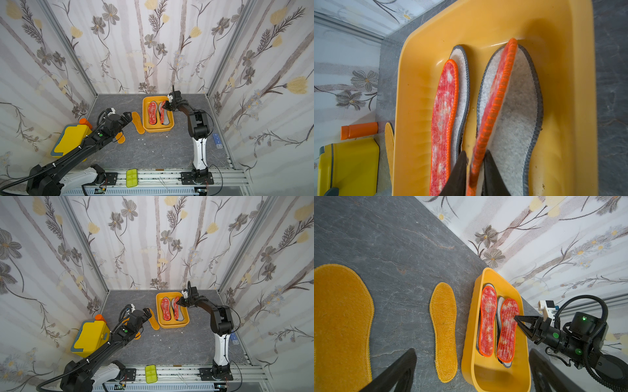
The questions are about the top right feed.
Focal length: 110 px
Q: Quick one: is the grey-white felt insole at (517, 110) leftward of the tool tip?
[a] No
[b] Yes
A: a
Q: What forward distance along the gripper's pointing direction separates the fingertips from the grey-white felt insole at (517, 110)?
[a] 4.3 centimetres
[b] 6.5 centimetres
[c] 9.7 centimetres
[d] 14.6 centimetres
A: a
